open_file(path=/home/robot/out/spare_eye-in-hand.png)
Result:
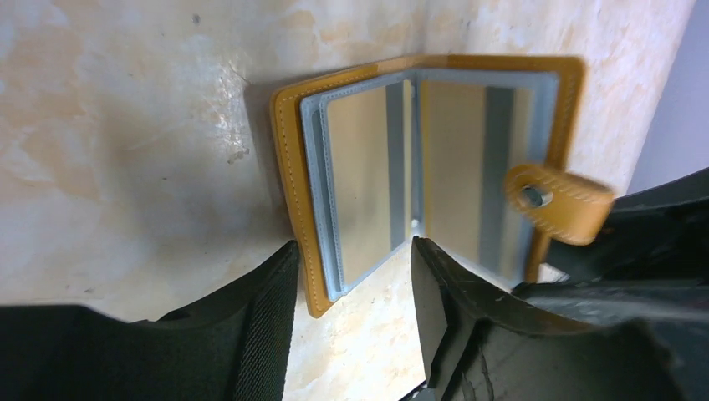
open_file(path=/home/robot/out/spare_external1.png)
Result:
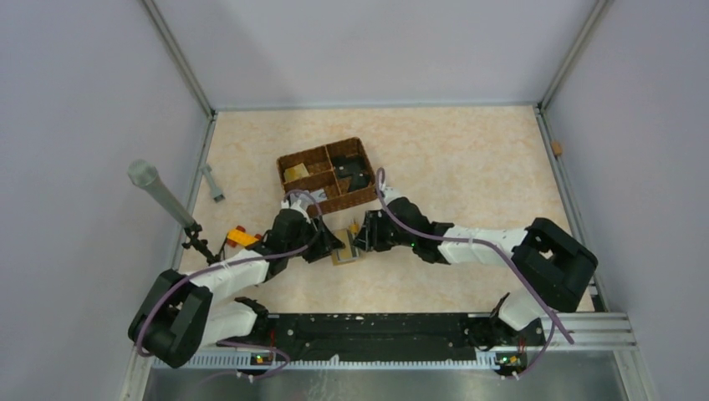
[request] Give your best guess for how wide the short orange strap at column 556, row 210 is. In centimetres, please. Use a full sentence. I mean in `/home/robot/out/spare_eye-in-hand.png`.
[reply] The physical width of the short orange strap at column 556, row 210 comes out to 2.3 centimeters.
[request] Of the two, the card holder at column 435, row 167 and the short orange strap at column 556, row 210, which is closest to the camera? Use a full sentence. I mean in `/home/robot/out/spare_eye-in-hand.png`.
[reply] Comparing the card holder at column 435, row 167 with the short orange strap at column 556, row 210, the nearer to the camera is the short orange strap.
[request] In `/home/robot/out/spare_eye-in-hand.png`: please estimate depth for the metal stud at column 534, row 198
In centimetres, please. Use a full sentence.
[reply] The camera depth at the metal stud at column 534, row 198 is 12.7 centimeters.
